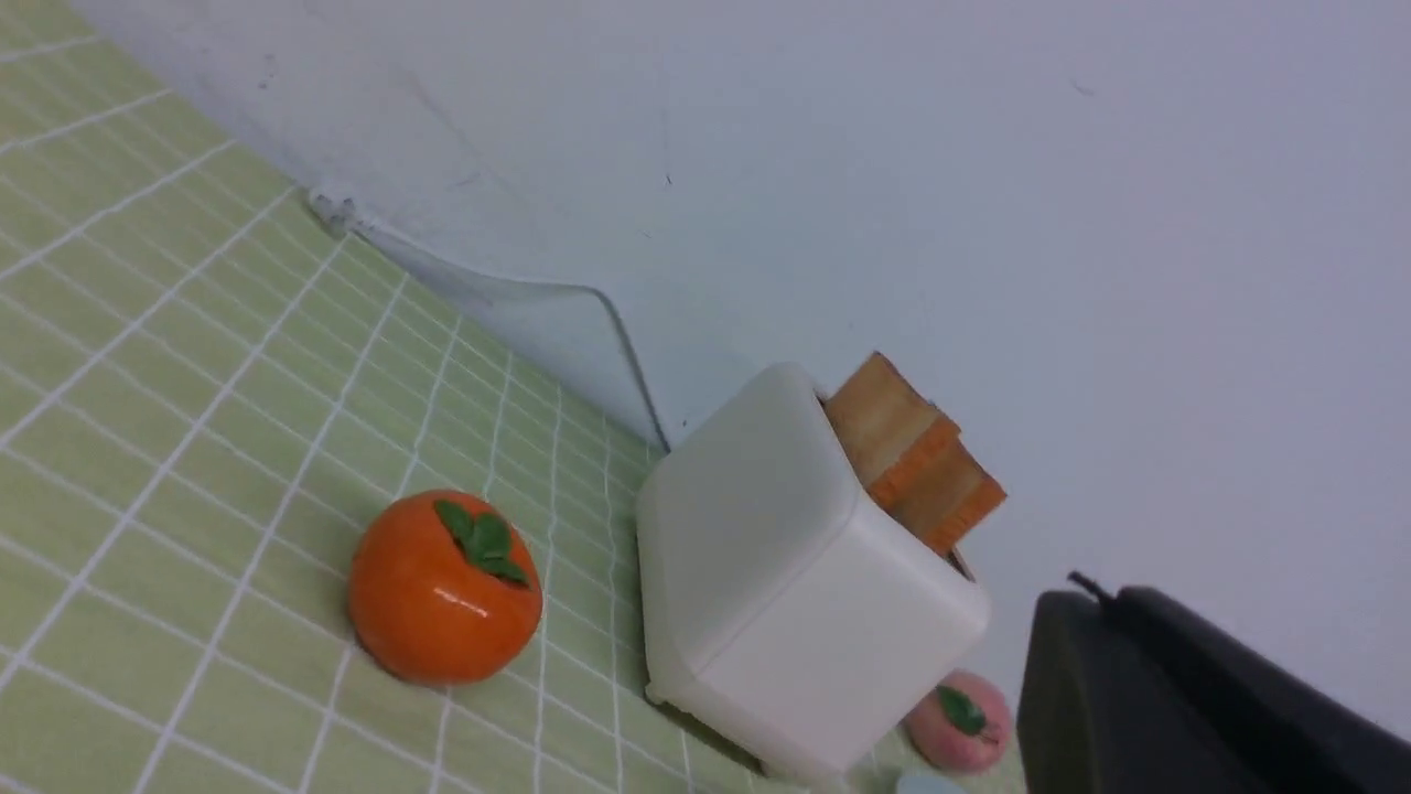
Determine whether the orange persimmon seen at <443, 580> is narrower than 0.2m. -> Yes
Depth of the orange persimmon seen at <443, 580> from the viewer in meters? -> 0.388m
